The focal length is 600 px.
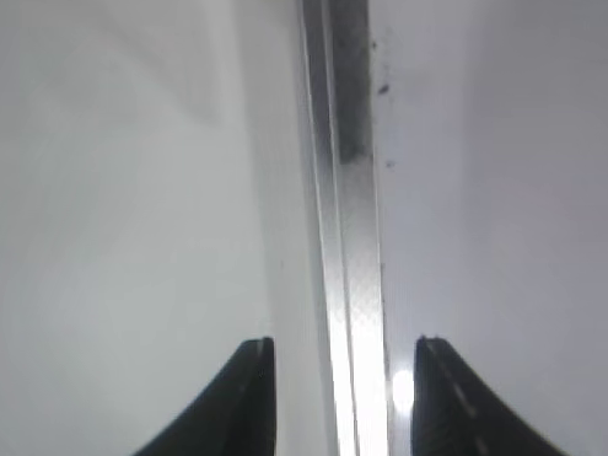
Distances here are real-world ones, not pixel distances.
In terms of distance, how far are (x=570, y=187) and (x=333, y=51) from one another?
0.256ft

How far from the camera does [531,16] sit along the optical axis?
15.2 centimetres

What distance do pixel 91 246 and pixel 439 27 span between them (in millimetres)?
111

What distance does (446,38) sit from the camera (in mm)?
153

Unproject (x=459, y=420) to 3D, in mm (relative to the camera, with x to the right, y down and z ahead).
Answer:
(22, 28, 86)

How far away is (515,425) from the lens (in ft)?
0.278

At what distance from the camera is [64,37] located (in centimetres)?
15.3

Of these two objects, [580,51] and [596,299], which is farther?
[596,299]

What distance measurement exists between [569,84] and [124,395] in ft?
0.522

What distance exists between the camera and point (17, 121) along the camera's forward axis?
160 mm

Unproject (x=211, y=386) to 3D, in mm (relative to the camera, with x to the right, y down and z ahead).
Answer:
(-14, 25, 96)

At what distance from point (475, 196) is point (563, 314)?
50 millimetres

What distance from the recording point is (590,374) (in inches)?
7.65

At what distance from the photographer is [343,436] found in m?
0.201

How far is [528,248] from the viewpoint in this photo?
176 mm

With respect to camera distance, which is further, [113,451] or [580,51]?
[113,451]

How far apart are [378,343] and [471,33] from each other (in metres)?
0.094

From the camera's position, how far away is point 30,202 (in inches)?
6.62

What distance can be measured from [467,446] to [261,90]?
0.352ft

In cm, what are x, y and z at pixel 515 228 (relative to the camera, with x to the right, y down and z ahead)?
(6.2, 0.0, 17.4)
